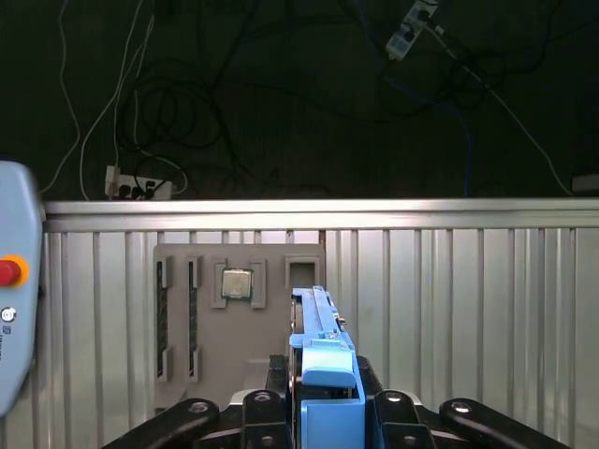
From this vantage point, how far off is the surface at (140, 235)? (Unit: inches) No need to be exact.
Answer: 18 in
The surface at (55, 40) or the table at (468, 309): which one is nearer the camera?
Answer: the table at (468, 309)
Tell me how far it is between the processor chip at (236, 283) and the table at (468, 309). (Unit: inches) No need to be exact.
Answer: 11 in
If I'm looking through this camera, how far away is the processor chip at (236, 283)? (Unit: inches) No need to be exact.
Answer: 17 in
